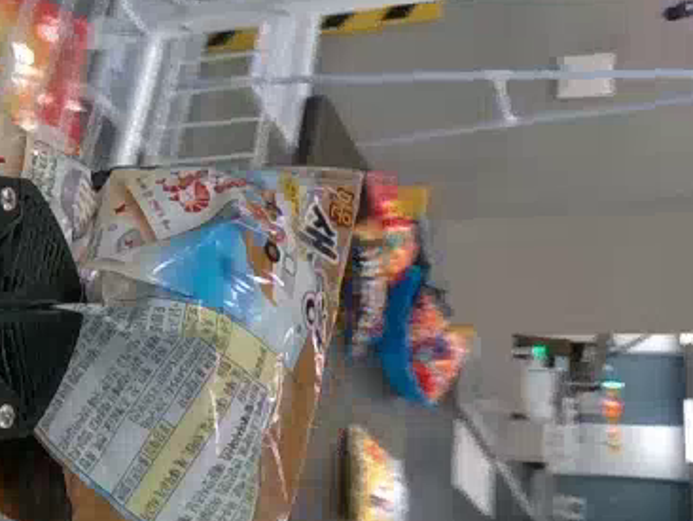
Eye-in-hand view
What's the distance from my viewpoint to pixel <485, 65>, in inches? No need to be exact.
77 in
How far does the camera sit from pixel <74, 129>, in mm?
447 mm
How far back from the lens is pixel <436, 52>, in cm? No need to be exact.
204 cm
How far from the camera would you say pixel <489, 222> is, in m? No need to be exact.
1.80 m
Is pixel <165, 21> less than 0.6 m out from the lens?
yes
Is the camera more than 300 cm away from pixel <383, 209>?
no
